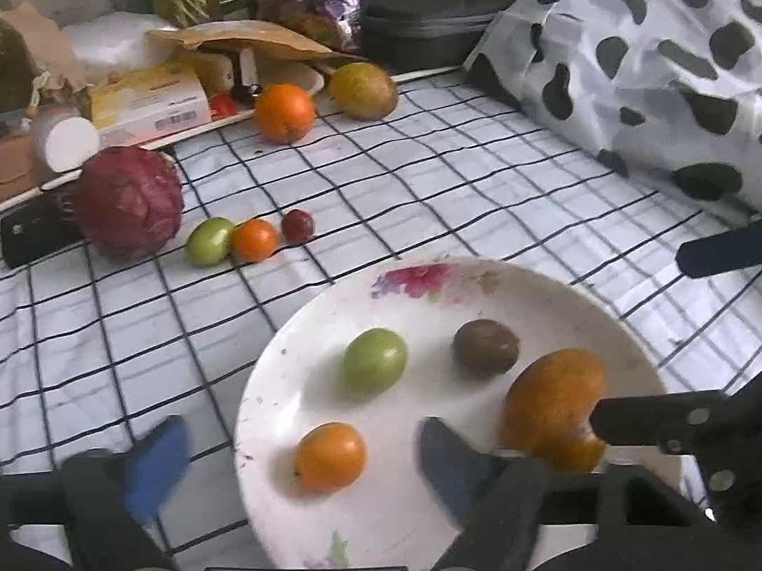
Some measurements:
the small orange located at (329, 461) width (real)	3.1 cm.
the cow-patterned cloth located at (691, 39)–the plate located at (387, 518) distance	58.3 cm.
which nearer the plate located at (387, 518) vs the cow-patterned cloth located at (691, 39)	The plate.
